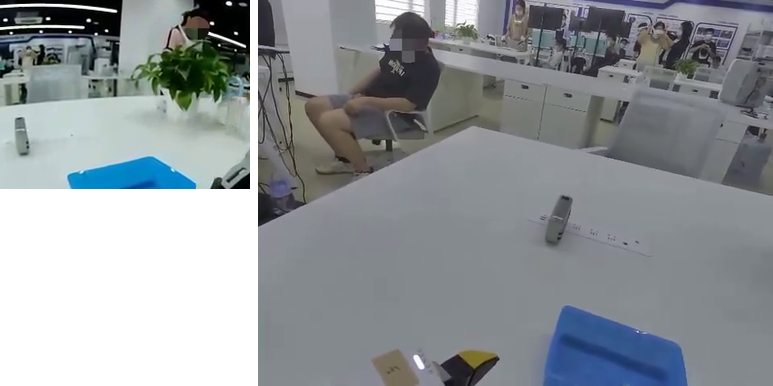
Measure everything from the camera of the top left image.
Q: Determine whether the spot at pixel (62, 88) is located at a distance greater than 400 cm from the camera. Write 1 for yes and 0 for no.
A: 0
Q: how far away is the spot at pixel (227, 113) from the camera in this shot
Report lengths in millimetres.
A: 669 mm
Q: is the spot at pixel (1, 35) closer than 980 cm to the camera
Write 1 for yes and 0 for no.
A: 1
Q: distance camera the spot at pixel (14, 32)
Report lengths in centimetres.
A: 461.1 cm
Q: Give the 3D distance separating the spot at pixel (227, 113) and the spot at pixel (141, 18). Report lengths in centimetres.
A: 290.7 cm
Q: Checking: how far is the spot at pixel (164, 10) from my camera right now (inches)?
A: 123.6 in
